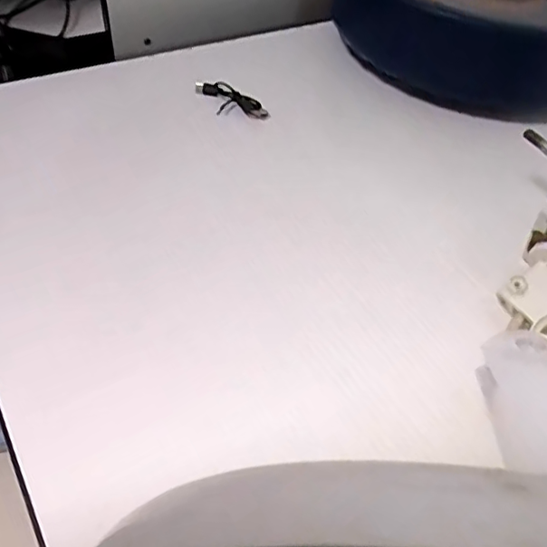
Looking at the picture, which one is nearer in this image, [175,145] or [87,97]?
[87,97]

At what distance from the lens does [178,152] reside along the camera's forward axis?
70.8 cm

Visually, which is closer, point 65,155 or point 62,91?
point 62,91

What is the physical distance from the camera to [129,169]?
2.298 ft

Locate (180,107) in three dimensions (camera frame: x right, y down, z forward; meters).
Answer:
(-0.111, -0.198, 0.639)

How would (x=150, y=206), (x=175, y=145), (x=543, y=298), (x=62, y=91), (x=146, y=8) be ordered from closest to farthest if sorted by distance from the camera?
1. (x=543, y=298)
2. (x=62, y=91)
3. (x=146, y=8)
4. (x=175, y=145)
5. (x=150, y=206)

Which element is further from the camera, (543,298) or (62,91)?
(62,91)

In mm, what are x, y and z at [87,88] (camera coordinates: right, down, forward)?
(-179, -178, 515)

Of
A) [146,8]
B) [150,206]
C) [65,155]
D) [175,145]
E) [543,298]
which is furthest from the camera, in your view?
[150,206]

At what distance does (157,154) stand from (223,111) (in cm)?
25.0

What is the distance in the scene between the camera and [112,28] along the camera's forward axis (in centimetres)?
53.2

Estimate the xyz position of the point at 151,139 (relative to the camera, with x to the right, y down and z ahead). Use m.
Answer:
(-0.150, -0.164, 0.658)

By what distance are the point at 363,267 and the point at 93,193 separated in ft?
1.50

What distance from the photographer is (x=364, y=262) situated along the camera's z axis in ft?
2.98

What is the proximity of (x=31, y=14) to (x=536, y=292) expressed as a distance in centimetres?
53.9

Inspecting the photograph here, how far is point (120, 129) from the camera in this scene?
613mm

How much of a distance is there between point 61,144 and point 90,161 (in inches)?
2.43

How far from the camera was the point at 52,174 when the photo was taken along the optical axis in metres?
0.64

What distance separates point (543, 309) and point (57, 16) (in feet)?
1.78

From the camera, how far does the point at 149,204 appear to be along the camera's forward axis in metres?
0.79

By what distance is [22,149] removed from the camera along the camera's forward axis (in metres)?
0.58

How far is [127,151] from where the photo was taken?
2.172 ft

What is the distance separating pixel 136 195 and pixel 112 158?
102 millimetres
